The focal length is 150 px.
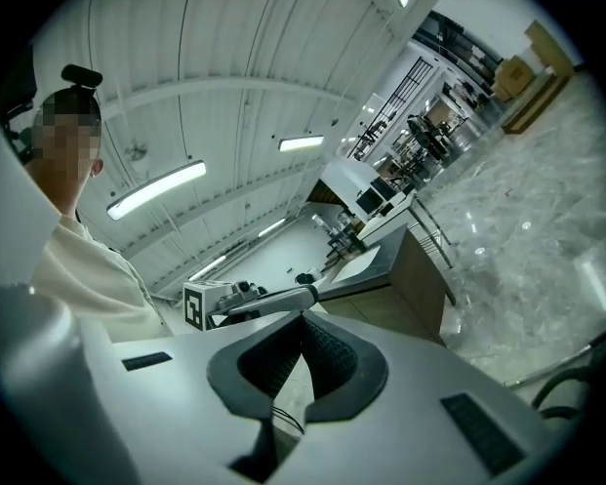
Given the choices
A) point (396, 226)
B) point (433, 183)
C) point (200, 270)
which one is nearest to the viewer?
point (396, 226)

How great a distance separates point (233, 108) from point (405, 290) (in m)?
2.411

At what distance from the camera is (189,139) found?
1255 mm

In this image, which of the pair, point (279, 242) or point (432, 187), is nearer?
point (432, 187)

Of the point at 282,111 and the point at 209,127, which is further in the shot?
the point at 282,111

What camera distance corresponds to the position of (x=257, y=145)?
213.2cm

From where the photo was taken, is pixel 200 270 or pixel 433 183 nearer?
pixel 433 183

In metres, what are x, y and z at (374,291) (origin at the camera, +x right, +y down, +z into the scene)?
(0.368, 0.253, 0.703)

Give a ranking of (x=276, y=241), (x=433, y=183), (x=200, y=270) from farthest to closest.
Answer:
(x=276, y=241)
(x=200, y=270)
(x=433, y=183)

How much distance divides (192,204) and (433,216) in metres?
4.190

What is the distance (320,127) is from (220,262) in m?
4.346

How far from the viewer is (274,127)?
6.680 feet

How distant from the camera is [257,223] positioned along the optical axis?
14.276 feet

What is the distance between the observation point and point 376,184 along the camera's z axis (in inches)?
160.20

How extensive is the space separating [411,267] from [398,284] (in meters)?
0.169

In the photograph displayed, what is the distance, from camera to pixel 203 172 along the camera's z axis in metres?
1.450

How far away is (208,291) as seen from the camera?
0.543 feet

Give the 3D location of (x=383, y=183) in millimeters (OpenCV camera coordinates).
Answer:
(2613, -1897, 4278)

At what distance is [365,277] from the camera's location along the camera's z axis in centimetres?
73.0

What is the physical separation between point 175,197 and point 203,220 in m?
0.943

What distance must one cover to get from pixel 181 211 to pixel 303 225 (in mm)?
3655

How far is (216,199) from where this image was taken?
240.0 centimetres

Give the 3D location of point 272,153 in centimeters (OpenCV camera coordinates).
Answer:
(-58.3, -172.5, 256.3)
